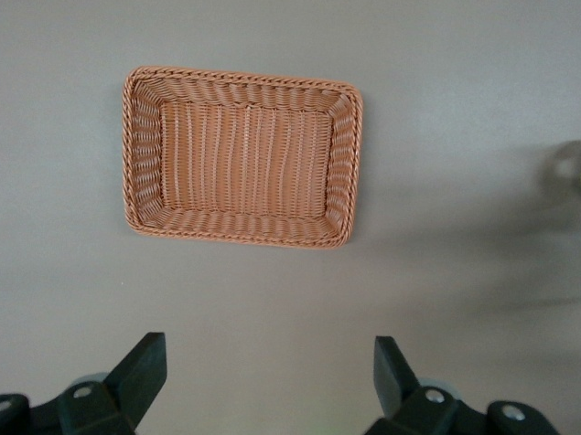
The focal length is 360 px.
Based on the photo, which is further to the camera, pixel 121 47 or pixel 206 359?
pixel 206 359

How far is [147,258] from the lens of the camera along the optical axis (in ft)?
1.985

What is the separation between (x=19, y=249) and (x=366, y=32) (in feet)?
2.212

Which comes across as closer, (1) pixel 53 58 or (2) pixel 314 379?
(1) pixel 53 58

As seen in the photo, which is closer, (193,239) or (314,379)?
(193,239)

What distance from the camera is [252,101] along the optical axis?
0.553 metres

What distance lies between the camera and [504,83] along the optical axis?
564mm

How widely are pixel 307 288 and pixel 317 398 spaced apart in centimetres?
21.7

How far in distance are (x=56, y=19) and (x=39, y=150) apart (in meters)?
0.202

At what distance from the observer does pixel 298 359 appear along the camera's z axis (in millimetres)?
637

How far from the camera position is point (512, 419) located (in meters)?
0.093

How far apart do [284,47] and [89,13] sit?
302 mm

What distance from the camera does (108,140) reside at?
0.573 m

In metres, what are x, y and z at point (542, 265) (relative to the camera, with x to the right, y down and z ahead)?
(0.441, 0.084, 0.612)

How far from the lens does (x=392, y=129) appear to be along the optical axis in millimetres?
574

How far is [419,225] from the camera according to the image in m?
0.599

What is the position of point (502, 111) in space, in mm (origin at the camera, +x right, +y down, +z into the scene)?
(345, -173, 570)

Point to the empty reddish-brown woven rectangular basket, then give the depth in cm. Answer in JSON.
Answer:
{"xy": [242, 156], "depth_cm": 57.6}
